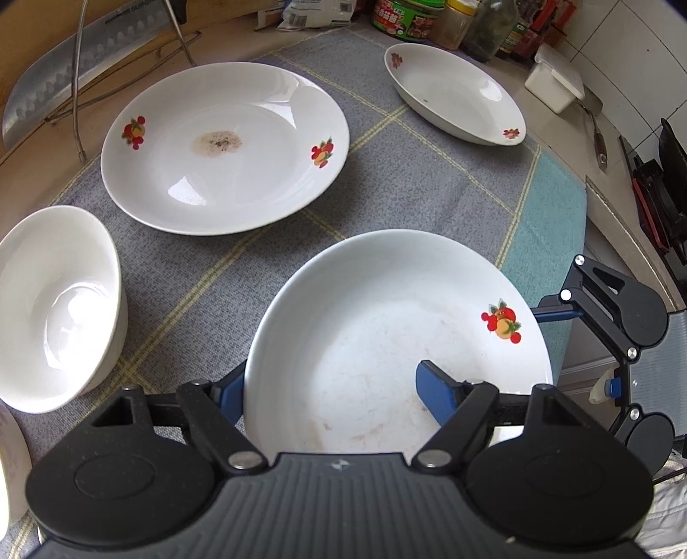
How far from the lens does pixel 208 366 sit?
16.9 cm

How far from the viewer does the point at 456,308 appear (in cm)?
18.3

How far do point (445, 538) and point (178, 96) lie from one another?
30.9 cm

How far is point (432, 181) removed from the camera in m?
0.268

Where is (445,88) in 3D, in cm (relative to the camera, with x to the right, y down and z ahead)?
(13.0, -24.4, 34.6)

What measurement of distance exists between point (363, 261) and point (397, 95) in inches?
9.76

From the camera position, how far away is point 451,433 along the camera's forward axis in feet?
0.224

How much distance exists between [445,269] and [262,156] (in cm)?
15.6

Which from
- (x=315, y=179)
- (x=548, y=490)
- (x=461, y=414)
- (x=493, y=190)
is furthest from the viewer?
(x=493, y=190)

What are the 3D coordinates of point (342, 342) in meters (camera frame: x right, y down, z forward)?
(0.000, 0.032, 0.163)

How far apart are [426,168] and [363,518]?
0.279m

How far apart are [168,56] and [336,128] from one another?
0.237 metres

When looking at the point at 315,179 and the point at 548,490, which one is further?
the point at 315,179

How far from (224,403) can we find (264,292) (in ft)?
0.336

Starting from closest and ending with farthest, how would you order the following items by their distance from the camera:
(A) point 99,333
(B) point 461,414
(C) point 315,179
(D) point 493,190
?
(B) point 461,414 → (A) point 99,333 → (C) point 315,179 → (D) point 493,190

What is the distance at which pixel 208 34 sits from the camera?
297 millimetres

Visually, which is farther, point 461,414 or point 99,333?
point 99,333

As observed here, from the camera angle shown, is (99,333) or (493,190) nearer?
(99,333)

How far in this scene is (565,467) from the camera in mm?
47

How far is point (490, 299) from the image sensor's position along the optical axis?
17.7cm

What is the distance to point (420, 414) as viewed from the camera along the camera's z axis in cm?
15.6

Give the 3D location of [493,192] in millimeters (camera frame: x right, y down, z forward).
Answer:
(148, -87, 288)

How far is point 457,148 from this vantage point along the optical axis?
298mm
